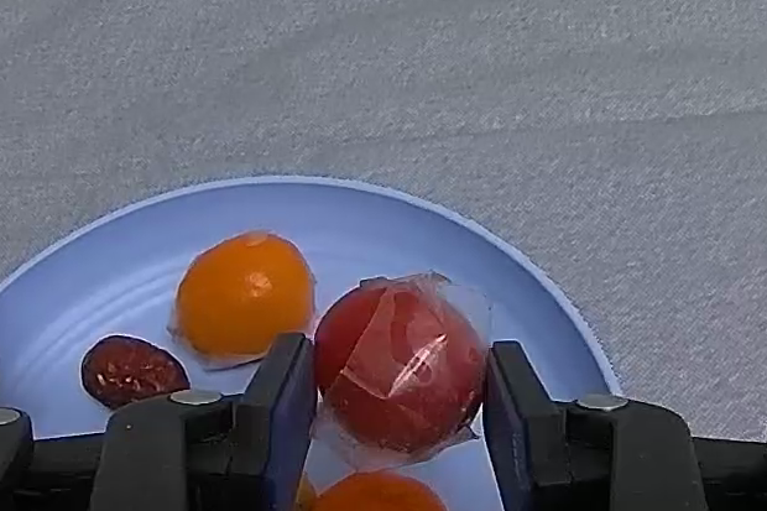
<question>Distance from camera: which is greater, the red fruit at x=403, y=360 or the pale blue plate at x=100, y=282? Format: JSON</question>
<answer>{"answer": "pale blue plate"}</answer>
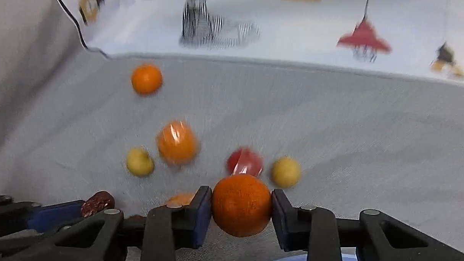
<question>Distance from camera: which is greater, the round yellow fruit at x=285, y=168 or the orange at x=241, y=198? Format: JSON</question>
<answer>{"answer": "round yellow fruit"}</answer>
